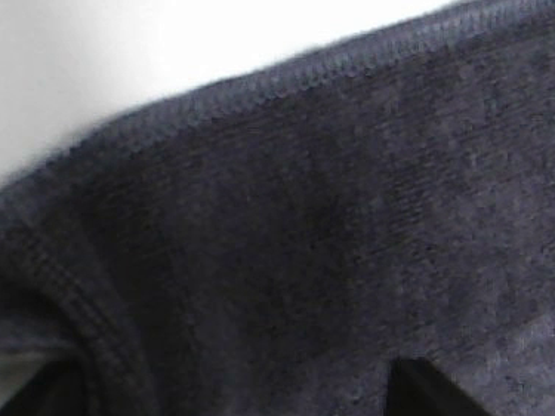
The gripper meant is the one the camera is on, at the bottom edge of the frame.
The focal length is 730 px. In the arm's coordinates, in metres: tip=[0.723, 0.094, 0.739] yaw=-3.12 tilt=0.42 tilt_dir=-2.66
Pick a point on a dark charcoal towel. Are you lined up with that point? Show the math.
Dark charcoal towel: at (466, 187)
Where the gripper would land: (205, 386)
Offset right in the image ~ 0.058 m
Offset up in the image ~ 0.034 m
Image right, in the arm's axes = (cos(yaw), sin(yaw)) = (cos(-3.12), sin(-3.12)) = (-1.000, -0.022)
Image up, in the arm's axes = (-sin(yaw), cos(yaw)) = (0.022, -1.000)
Move = offset right * image right + offset up * image up = 0.058 * (-1.000, -0.022) + 0.034 * (0.022, -1.000) = (-0.057, -0.035) m
New position = tip + move = (0.723, 0.094) + (-0.057, -0.035) = (0.666, 0.059) m
Distance to move = sqrt((-0.057)**2 + (-0.035)**2) = 0.067 m
Lined up (within 0.02 m)? 0.067 >= 0.02, so no
